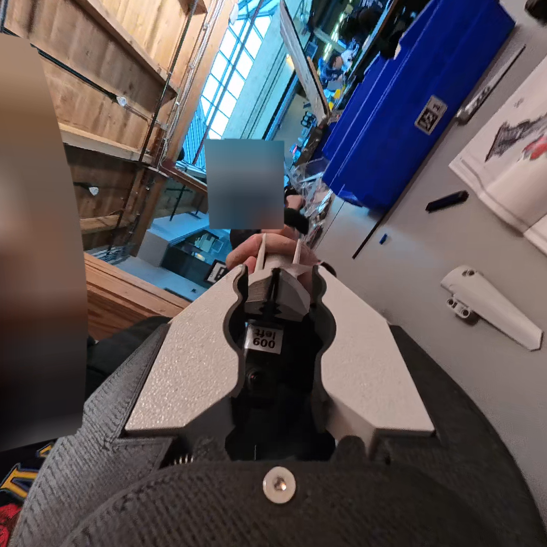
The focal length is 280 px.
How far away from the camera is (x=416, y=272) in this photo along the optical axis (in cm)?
29.6

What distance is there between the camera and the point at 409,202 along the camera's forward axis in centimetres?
39.7

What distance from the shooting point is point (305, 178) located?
1.045 m

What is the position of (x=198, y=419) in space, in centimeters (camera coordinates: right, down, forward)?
(-1.7, 3.4, 6.3)

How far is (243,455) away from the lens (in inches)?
10.25

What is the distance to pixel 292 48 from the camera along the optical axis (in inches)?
51.22

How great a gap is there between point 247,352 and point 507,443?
211 mm

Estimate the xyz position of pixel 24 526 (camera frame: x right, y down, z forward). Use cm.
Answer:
(-4.3, 4.4, 4.6)

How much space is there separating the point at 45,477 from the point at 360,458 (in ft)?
0.205

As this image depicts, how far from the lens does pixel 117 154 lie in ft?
13.705

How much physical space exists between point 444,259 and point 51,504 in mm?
301

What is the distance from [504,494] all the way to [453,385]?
0.025 metres

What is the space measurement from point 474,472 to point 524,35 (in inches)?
19.74

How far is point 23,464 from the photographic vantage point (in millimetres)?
219

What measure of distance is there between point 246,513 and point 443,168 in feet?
1.394

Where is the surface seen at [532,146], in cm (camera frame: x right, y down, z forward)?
(18.2, -8.9, 19.7)

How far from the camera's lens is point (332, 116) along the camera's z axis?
1.357 meters

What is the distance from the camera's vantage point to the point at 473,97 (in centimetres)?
38.4
